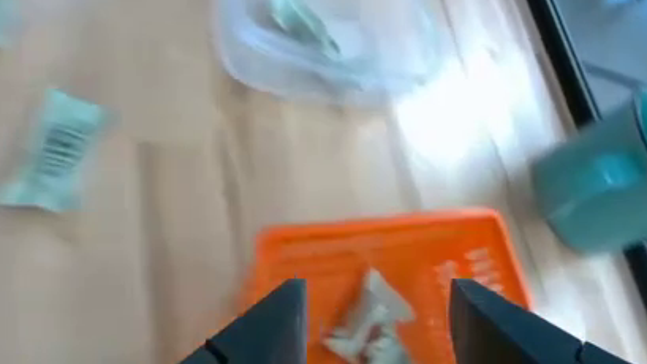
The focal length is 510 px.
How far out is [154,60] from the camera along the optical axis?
285 mm

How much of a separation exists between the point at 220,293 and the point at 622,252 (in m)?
0.37

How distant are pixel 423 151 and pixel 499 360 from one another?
29.0cm

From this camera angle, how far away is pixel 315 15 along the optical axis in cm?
36.1

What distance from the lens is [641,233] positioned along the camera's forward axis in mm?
362

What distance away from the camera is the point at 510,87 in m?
0.46

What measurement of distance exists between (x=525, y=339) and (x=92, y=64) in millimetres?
253

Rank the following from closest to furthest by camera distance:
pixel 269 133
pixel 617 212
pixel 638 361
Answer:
pixel 269 133 → pixel 617 212 → pixel 638 361

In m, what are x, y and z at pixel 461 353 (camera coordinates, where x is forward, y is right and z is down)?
(0.099, 0.027, 0.034)

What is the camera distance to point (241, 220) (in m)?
0.27

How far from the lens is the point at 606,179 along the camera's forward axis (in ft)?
1.08

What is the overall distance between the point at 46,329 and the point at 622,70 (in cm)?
308.4

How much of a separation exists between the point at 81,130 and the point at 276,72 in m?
0.11

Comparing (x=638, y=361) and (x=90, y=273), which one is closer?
(x=90, y=273)

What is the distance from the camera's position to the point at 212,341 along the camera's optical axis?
74 mm

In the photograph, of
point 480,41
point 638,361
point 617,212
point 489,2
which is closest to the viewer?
point 617,212

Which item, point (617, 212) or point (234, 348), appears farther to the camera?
point (617, 212)

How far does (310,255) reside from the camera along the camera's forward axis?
0.789 feet

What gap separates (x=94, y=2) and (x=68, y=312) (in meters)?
0.16

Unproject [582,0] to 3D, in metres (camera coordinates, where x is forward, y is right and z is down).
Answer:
(2.824, 1.419, -0.986)

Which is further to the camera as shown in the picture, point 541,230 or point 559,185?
point 541,230

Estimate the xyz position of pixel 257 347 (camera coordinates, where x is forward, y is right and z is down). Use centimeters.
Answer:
(7.2, -0.9, 2.3)

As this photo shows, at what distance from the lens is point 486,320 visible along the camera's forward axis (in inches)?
3.41
